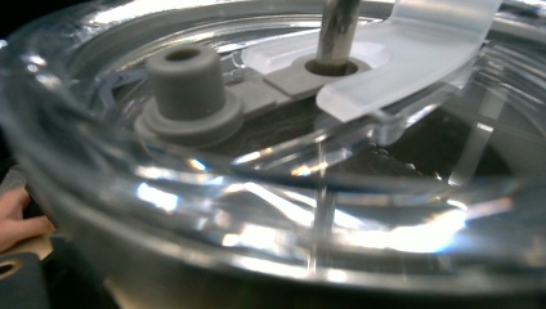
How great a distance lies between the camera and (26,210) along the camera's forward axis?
1.226ft

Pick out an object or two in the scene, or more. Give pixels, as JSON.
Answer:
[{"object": "clear lid", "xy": [258, 193]}, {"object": "grey plug", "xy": [183, 90]}, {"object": "metal straw", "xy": [338, 26]}]
